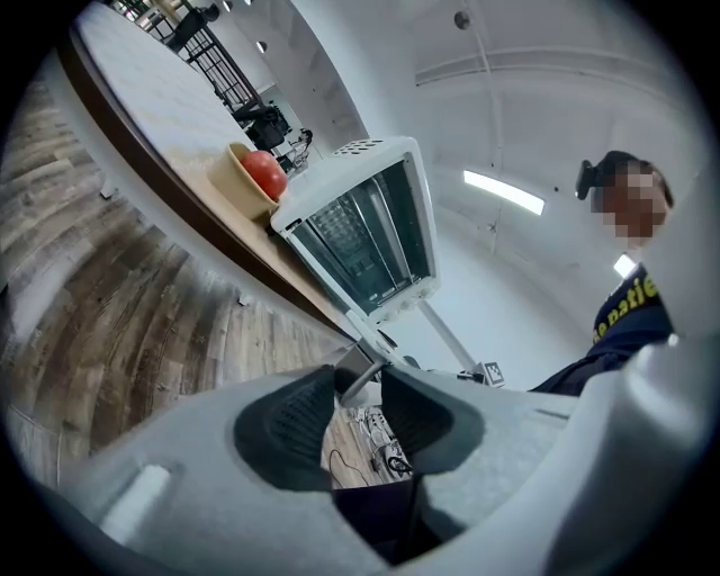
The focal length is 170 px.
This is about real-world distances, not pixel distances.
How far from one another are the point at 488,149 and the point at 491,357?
10.102 ft

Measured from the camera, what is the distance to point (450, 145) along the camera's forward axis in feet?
7.752

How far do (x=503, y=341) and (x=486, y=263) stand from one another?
55.28 inches

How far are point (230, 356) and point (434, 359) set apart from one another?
2605mm

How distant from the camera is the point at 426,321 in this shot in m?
2.740

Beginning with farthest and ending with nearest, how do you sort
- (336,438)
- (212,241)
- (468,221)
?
(468,221) → (336,438) → (212,241)

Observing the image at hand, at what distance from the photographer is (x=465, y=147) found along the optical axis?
2124 mm

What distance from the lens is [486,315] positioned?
226.1 centimetres

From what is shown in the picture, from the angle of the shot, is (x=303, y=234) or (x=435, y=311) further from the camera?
(x=435, y=311)

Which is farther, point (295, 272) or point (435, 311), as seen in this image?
point (435, 311)

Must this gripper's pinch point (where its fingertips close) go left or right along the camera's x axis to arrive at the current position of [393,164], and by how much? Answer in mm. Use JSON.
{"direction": "right", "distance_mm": 49}

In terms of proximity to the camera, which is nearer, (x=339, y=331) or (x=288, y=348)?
(x=339, y=331)

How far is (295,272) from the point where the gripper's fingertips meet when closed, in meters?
0.210

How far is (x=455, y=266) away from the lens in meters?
2.920

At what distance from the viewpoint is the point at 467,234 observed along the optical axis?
312.9 centimetres

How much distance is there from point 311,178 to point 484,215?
353.9cm

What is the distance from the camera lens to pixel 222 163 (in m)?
0.147

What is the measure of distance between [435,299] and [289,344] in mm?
2417

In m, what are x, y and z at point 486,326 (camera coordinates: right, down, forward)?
(1.946, 0.660, 2.184)

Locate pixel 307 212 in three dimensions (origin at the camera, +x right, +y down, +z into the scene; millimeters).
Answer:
(-74, -104, 230)

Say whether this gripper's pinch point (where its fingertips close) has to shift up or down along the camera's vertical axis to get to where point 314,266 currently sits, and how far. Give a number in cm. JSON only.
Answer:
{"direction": "up", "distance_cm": 8.5}

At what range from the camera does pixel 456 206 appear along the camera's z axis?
319.4cm

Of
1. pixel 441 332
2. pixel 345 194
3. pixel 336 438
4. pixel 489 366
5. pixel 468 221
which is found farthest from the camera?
pixel 468 221

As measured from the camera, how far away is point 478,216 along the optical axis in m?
2.764

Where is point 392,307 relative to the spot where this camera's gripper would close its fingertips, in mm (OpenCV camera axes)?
(87, 15, 364)

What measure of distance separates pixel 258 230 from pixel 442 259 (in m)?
3.418

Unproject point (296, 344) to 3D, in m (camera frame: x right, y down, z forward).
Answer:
(-0.553, 0.547, 1.414)
